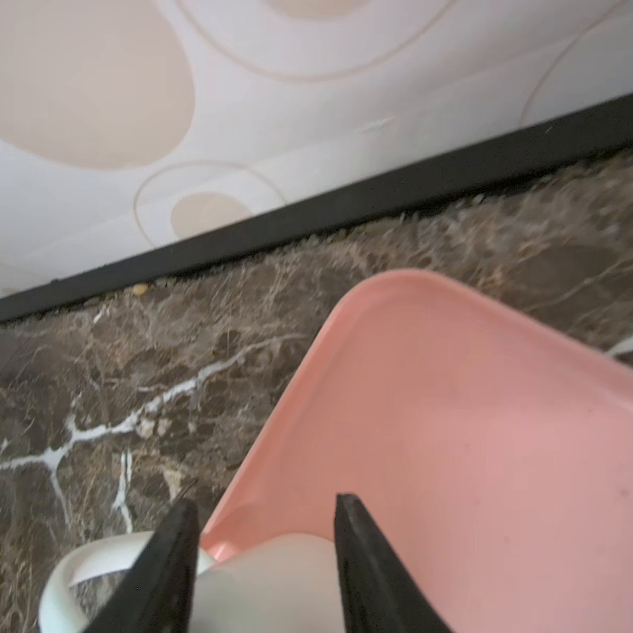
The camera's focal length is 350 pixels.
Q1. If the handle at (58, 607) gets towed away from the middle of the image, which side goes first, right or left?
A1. left

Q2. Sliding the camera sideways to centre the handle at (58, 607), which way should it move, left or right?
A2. left

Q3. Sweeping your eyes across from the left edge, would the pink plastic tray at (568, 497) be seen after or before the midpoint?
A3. after

